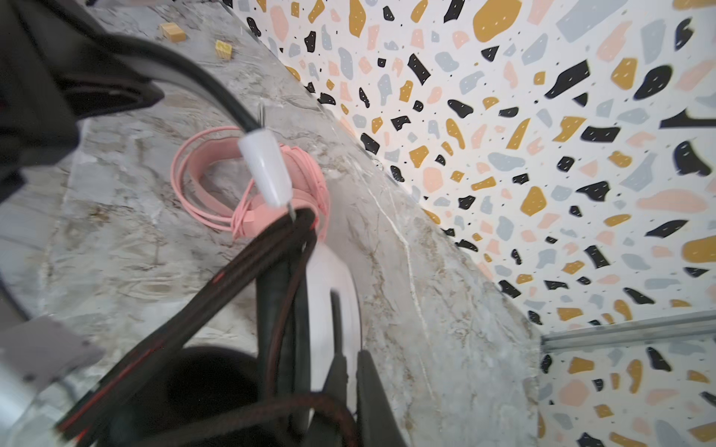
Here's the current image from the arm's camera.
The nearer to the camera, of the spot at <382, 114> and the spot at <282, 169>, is the spot at <282, 169>.
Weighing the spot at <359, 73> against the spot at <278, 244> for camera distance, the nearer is the spot at <278, 244>.
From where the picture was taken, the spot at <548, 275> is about 574 millimeters away.
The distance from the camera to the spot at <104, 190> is 329 millimeters.
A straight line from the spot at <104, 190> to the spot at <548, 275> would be 827 millimeters long.
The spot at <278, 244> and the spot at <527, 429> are 629 millimeters apart.
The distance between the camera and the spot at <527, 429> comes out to 481 millimeters.
